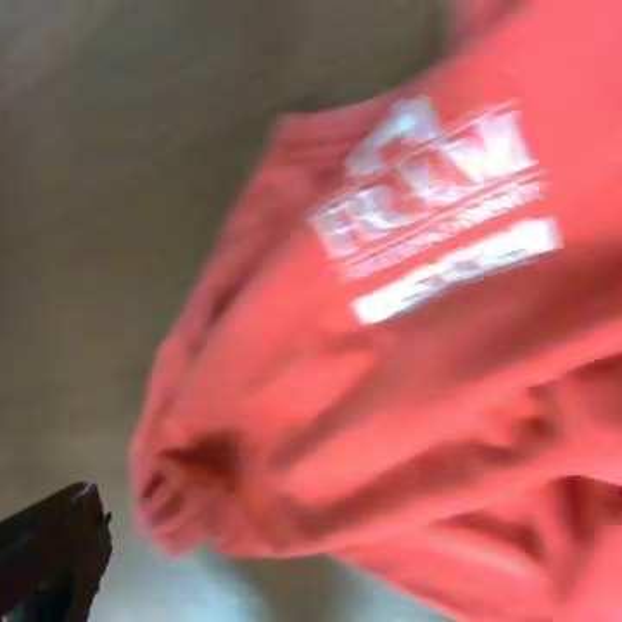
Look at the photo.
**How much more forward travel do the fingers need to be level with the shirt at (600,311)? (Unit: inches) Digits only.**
4.9

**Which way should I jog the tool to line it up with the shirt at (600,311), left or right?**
right

